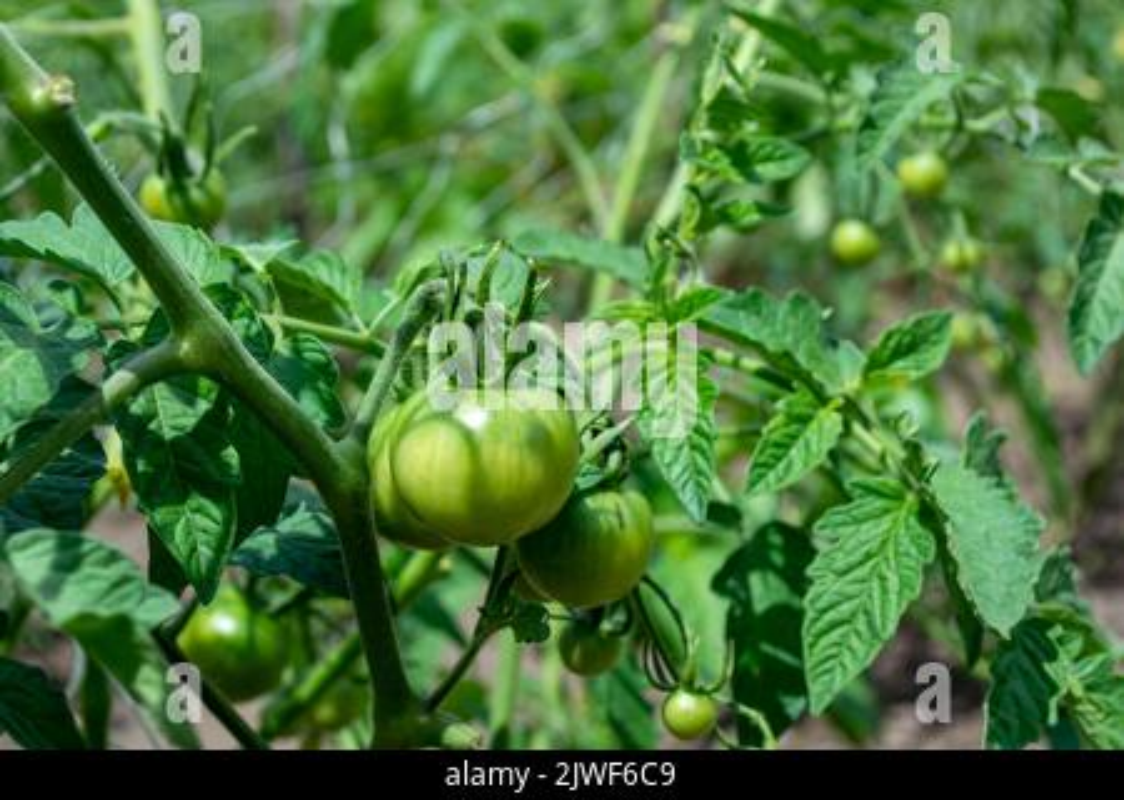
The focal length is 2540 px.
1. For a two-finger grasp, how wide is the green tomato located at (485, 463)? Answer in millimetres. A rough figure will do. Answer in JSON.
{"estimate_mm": 60}
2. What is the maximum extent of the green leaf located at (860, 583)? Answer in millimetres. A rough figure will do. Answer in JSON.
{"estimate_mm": 88}
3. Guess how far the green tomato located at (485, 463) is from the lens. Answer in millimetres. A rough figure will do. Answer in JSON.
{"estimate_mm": 801}
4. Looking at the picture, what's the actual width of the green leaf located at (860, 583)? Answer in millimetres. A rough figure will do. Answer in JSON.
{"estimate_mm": 40}
